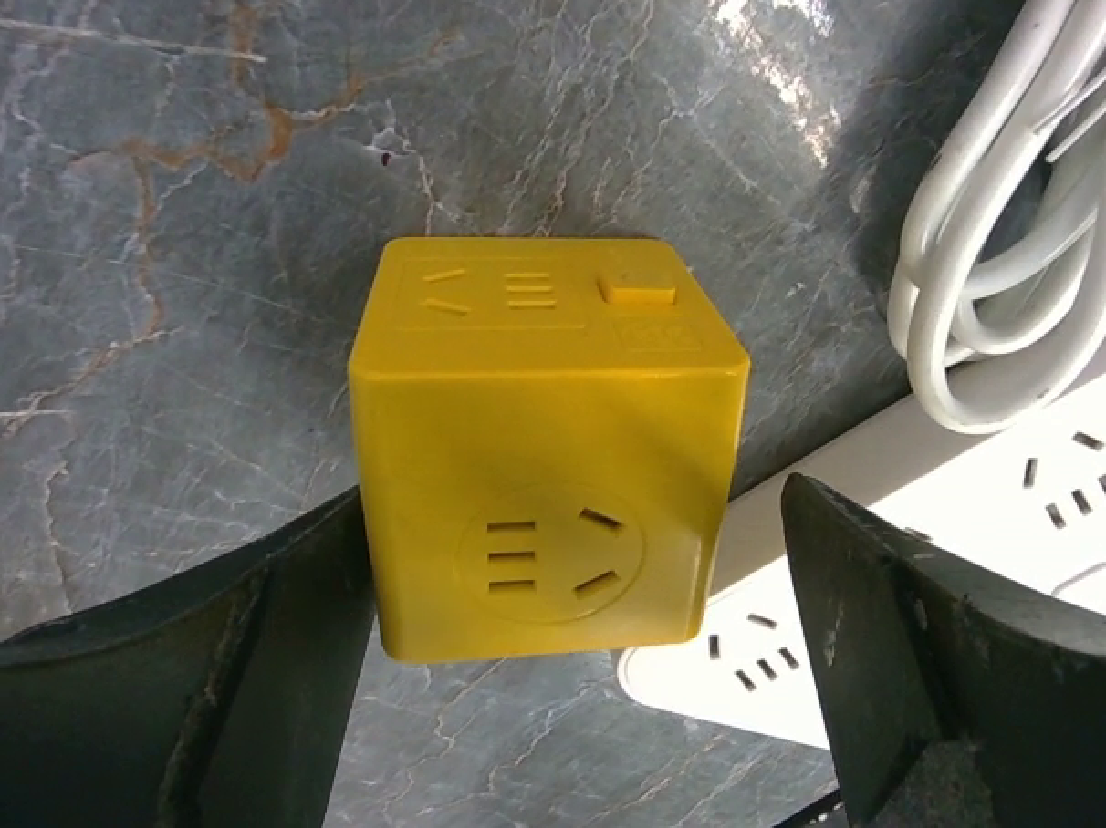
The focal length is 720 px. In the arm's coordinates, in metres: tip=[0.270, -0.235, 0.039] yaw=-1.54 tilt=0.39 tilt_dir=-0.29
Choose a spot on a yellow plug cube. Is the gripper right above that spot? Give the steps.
Yellow plug cube: pixel (550, 385)
Going straight down, the gripper lands at: (586, 482)
Gap right in the picture ≈ -0.008 m
Gap up in the picture ≈ 0.040 m
Picture right, in the arm's axes = (cos(yaw), sin(yaw)) = (cos(-1.54), sin(-1.54)) = (0.031, -1.000)
Picture up, in the arm's axes = (-sin(yaw), cos(yaw)) = (1.000, 0.031)
Move = gap right × picture right + gap up × picture up = -0.008 × (0.031, -1.000) + 0.040 × (1.000, 0.031) = (0.040, 0.009) m
Target = tip + move = (0.270, -0.235) + (0.040, 0.009) = (0.310, -0.226) m
Distance to move = √(0.040² + 0.009²) = 0.041 m
Lined up (within 0.02 m)? 0.041 ≥ 0.02, so no
